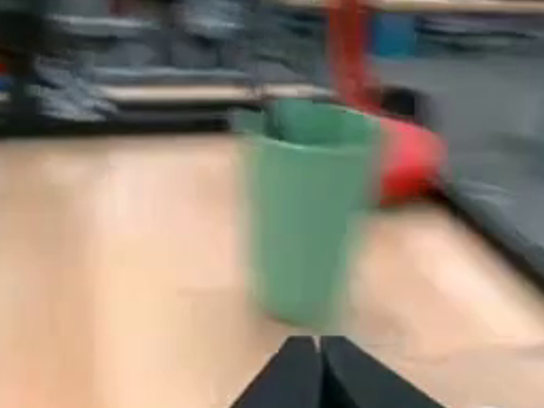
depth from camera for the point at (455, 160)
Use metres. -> 3.10
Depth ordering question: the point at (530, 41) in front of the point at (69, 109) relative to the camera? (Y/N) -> N
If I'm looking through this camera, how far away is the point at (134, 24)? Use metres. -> 2.23
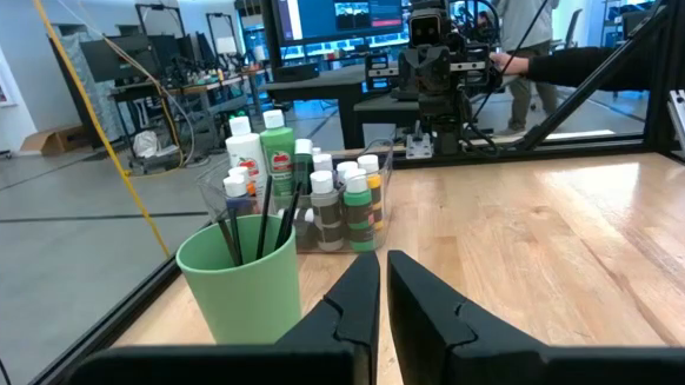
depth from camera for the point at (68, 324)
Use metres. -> 1.82
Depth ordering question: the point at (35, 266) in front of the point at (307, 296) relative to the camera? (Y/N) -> N
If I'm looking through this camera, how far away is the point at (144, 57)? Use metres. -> 4.03
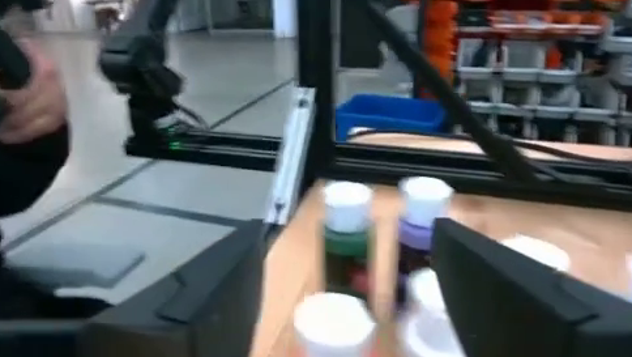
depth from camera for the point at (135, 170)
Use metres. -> 2.52
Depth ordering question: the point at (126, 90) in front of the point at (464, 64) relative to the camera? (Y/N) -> Y
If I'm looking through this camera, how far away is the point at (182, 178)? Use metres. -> 2.41
